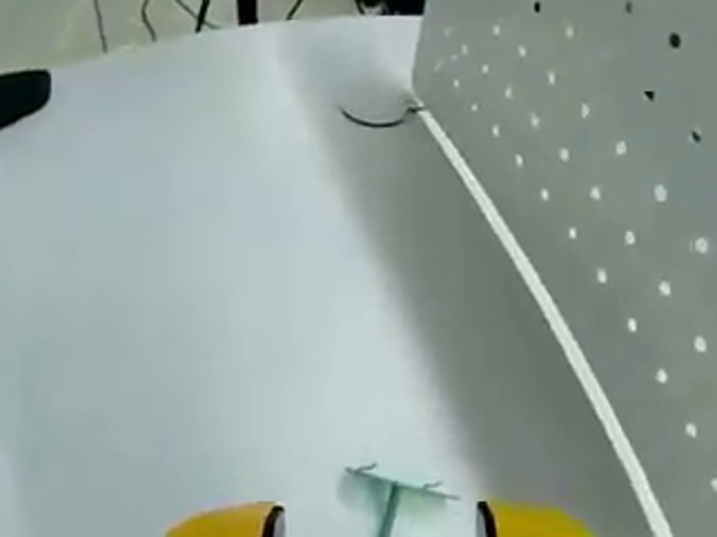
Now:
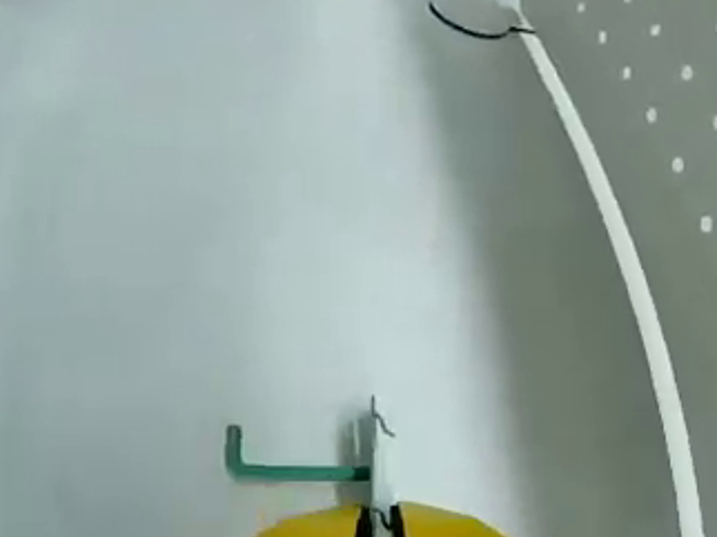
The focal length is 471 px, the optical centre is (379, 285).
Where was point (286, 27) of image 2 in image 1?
[228, 157]
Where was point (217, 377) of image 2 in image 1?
[236, 432]
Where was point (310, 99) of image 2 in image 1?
[260, 215]
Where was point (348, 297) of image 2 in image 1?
[317, 358]
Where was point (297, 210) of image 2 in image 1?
[268, 304]
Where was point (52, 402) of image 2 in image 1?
[117, 474]
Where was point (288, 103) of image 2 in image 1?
[244, 222]
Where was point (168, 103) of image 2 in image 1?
[152, 239]
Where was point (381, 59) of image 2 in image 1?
[308, 168]
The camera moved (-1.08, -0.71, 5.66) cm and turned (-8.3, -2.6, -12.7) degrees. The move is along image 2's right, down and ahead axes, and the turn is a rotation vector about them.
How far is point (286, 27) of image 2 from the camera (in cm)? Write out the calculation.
In image 1: (228, 157)
Lens distortion: too large to triangulate
Depth ≈ 20.7 cm
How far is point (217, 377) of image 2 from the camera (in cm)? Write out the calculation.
In image 1: (236, 432)
Lens distortion: too large to triangulate
Depth ≈ 13.1 cm
